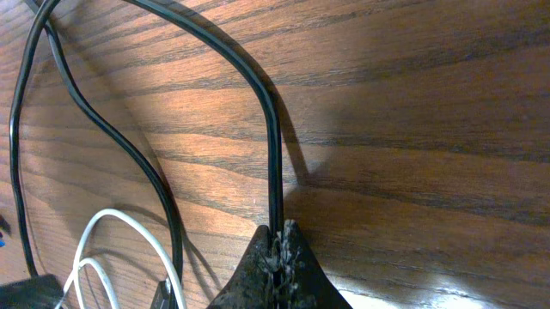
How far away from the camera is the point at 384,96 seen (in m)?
0.075

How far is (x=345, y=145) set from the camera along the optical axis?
83 mm

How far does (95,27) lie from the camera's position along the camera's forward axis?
5.13 inches

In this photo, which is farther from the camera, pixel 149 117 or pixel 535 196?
pixel 149 117

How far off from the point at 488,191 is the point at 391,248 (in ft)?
0.096

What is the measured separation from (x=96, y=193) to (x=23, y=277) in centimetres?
16.1

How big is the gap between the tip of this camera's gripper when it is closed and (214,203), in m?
0.033

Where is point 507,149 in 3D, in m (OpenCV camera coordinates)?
(0.055, -0.001, 0.064)

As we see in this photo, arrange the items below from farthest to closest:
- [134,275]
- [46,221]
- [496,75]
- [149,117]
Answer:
[46,221] > [134,275] > [149,117] > [496,75]

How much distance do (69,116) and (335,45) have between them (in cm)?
15.3

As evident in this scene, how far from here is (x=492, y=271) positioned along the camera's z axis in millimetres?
70

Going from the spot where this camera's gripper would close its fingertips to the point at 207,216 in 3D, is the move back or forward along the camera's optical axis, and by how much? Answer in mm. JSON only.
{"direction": "forward", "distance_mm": 21}

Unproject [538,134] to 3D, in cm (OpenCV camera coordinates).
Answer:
(5.9, -0.4, 6.1)

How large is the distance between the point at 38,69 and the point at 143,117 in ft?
0.314

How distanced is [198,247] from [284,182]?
0.180 ft

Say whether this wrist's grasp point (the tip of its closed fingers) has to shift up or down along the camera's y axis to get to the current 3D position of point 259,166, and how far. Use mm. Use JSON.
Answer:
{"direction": "up", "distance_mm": 30}

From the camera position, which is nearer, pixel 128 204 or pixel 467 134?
pixel 467 134

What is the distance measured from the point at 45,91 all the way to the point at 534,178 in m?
0.223

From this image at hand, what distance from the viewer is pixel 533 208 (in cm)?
6.4

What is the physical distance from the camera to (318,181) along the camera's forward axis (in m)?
0.089

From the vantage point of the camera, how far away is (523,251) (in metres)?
0.066

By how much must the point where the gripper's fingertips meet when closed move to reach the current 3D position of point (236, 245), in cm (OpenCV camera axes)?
(-1.4, 0.2, 1.6)

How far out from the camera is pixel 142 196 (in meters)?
0.135

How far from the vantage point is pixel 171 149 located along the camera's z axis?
119 millimetres

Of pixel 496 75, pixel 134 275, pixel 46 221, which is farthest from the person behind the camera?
pixel 46 221

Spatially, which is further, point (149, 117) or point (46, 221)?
point (46, 221)

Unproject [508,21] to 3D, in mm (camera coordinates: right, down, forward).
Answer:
(52, -29, 60)
